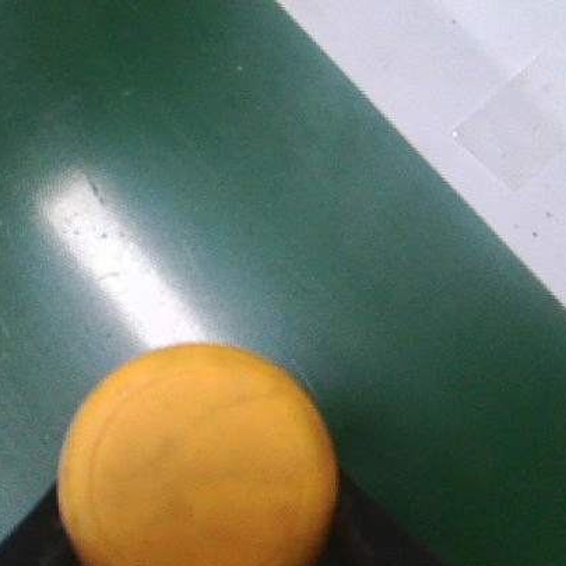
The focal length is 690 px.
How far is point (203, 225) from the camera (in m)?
0.176
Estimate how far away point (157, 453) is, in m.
0.087
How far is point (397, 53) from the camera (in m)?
0.253
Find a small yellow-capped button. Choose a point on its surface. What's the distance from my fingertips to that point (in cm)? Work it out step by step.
Where the fingertips would meet: pixel (209, 508), depth ≈ 11.7 cm
Small yellow-capped button: pixel (200, 475), depth ≈ 8.6 cm
Forward = object depth - fingertip depth = 8.6 - 11.7 = -3.1 cm
Right of the fingertips ≈ -0.2 cm
Down from the fingertips ≈ -1.2 cm
Distance = √(forward² + right² + down²) = √((-3.1)² + (-0.2)² + (-1.2)²) = 3.3 cm
